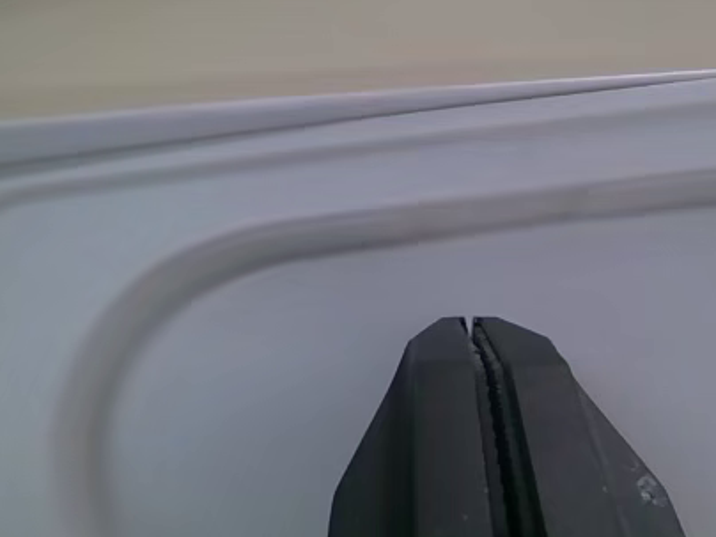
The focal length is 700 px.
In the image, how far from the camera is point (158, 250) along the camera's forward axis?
0.341 feet

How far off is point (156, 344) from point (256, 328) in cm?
1.4

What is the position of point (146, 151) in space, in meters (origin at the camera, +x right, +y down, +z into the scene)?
(-0.032, -0.018, 0.111)

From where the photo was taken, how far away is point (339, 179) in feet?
0.357

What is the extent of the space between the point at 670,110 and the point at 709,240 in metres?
0.023

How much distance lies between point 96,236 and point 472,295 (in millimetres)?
56

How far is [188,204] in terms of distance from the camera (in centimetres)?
10.7

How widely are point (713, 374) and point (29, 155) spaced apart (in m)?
0.107

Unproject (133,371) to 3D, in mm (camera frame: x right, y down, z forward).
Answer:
(-31, 15, 100)

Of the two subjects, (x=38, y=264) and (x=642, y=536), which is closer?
(x=642, y=536)

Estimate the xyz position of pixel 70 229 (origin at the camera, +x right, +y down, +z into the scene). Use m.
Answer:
(-0.042, -0.006, 0.106)

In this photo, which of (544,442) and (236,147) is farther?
(236,147)

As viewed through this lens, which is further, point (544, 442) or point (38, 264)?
point (38, 264)

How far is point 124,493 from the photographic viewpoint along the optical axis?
0.094 m

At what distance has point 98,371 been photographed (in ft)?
0.325

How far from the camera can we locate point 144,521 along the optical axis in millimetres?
93

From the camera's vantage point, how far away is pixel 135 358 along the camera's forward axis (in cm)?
10.1

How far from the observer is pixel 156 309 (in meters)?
0.103

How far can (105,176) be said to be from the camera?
10.9cm

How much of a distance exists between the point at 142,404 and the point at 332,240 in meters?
0.036

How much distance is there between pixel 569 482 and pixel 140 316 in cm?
6.5
